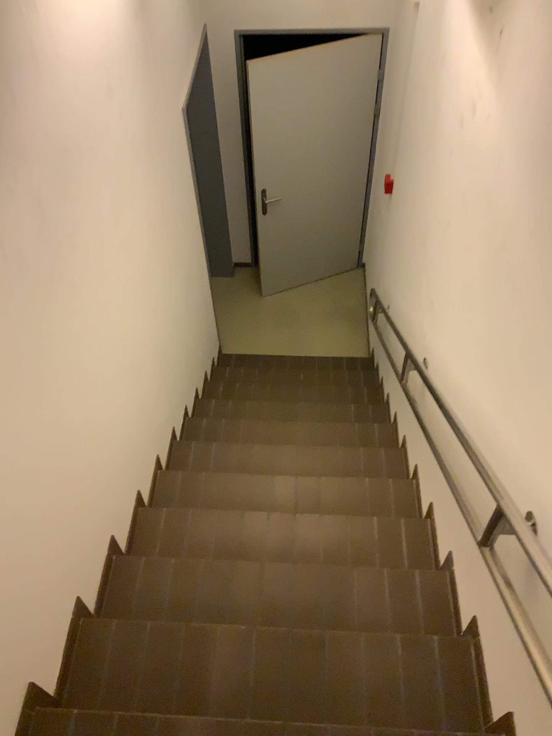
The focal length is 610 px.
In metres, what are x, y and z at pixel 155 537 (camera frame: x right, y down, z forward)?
(-0.46, 0.69, 2.36)

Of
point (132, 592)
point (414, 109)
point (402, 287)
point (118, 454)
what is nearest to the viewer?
point (132, 592)

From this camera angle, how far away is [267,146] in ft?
13.8

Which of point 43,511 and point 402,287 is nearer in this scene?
point 43,511

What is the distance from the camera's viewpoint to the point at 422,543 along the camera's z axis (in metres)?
2.38

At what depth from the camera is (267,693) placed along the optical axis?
5.55 ft

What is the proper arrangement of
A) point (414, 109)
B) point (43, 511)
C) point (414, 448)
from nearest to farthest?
point (43, 511) → point (414, 448) → point (414, 109)

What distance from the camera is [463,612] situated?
186cm

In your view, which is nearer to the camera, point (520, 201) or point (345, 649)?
point (520, 201)

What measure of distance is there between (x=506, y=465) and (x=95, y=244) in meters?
1.37

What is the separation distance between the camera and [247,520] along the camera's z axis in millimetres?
2516

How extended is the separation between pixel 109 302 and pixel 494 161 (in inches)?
50.7

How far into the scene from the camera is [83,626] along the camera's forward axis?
183cm

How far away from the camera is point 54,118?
162cm

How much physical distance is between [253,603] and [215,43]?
342cm

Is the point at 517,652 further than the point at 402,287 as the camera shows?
No

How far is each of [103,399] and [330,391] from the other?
2.18m

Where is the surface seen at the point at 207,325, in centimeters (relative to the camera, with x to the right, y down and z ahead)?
(-47, -25, 427)

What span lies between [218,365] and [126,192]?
2327mm

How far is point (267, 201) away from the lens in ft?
14.9

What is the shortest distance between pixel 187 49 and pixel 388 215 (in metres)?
1.63

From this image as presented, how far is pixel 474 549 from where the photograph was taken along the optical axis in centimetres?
180

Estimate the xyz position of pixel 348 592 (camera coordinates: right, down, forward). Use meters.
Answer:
(0.25, 0.80, 2.11)
